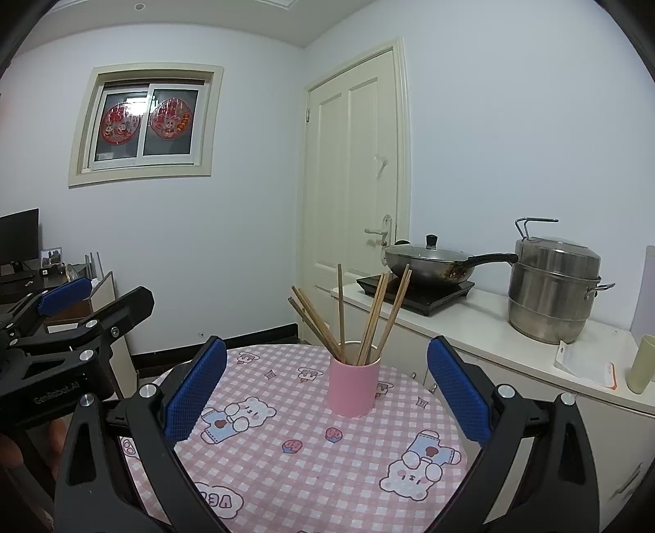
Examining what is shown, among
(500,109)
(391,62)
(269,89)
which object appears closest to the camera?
(500,109)

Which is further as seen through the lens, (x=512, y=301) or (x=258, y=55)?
(x=258, y=55)

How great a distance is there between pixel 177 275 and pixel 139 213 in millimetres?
487

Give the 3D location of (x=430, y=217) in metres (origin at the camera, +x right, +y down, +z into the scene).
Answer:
(0.459, -0.221, 1.036)

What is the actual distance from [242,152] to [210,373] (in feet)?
5.84

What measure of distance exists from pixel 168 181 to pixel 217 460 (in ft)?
5.24

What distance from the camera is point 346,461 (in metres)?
0.28

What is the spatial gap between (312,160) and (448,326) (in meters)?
1.51

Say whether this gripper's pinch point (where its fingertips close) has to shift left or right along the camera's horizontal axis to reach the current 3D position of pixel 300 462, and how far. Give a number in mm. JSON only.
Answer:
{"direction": "left", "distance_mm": 36}

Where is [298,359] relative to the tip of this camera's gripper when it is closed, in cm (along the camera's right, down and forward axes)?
(-6.4, 17.2, 41.6)

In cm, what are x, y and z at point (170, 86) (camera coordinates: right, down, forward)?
(-110.8, -128.3, 119.8)

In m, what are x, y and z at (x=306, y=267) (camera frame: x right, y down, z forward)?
(-0.147, 0.001, 1.895)

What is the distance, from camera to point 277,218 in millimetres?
1821

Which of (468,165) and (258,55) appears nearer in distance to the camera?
(468,165)

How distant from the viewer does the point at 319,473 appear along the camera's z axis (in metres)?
0.25

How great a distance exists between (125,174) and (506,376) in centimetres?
196.6

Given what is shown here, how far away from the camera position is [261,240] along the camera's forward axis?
178.4 centimetres

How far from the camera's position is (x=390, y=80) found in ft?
3.48

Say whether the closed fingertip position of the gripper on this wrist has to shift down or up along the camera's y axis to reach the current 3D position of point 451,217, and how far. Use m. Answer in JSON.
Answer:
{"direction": "up", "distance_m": 0.244}

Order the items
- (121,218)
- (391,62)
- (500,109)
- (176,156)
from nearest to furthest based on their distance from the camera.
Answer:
(500,109)
(391,62)
(121,218)
(176,156)

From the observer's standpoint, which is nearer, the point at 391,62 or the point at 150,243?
the point at 391,62

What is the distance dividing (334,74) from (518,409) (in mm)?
1902

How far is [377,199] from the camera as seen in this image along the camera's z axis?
1272mm

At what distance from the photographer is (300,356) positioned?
55.7 cm

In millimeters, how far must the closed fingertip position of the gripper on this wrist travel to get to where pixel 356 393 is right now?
281

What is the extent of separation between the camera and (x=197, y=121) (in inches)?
54.66

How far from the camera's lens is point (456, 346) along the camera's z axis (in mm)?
492
